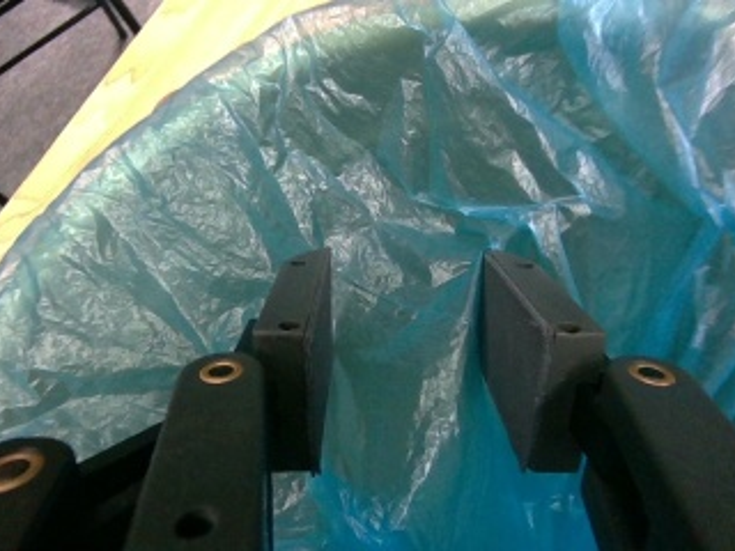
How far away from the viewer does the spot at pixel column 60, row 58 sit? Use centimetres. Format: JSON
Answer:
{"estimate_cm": 127.9}
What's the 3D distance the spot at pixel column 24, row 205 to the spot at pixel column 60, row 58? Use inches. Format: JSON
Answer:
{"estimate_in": 46.8}
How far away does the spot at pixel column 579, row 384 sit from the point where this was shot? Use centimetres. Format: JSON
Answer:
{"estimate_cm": 7.6}
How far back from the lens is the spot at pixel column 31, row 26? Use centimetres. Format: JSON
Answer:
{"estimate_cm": 131.8}
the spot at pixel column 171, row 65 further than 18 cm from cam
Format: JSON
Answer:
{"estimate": true}
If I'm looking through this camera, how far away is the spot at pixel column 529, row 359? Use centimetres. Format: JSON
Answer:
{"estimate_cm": 8.1}
